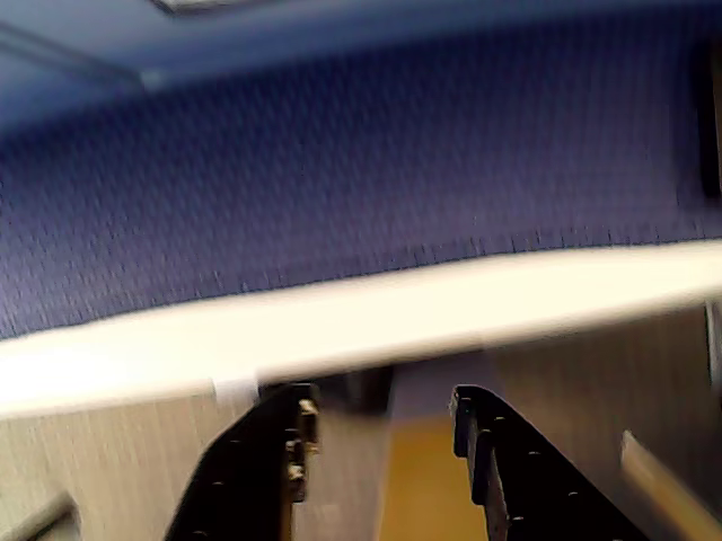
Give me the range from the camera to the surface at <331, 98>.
32.3 cm.
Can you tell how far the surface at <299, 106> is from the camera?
32.5 cm.
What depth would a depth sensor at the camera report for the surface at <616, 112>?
31.6 cm.
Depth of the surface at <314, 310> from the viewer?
34.1 cm.
